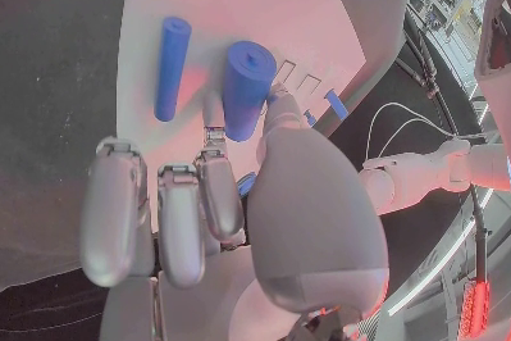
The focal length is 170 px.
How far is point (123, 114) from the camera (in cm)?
9.4
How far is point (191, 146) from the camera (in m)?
0.16
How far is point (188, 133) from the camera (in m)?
0.15
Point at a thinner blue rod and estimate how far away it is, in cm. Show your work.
Pixel: (172, 67)
Edge pixels: (159, 119), (178, 18)
Size in the image = √((178 - 159)² + (119 - 18)²) = 103 px
True size ≈ 4.9 cm
Depth = focal length × true size / size in the image = 170 × 4.9 / 103 = 8.1 cm
